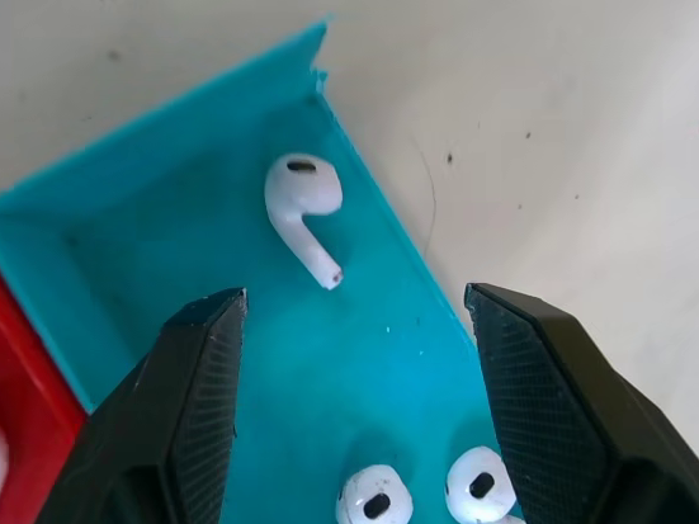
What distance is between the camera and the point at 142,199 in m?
0.13

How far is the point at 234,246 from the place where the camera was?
134 mm

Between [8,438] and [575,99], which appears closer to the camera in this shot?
[8,438]

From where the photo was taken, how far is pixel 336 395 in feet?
0.46

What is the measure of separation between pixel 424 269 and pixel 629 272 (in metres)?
0.08

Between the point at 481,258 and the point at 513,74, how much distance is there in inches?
2.42

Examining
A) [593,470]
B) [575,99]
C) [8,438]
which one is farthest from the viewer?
[575,99]

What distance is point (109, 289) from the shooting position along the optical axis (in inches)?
4.98

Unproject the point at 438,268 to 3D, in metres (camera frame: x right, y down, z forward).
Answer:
(0.028, 0.002, 0.157)

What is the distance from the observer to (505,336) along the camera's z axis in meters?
0.09

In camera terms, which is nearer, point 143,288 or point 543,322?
point 543,322

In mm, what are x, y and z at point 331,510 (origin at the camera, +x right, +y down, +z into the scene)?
(-5, 69, 139)

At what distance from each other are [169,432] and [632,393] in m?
0.06

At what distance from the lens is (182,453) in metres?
0.06

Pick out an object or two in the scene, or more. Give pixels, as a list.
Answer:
- blue tray [123, 249]

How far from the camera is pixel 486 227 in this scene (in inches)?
6.36

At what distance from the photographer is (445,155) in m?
0.16

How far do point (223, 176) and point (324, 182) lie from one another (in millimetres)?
28
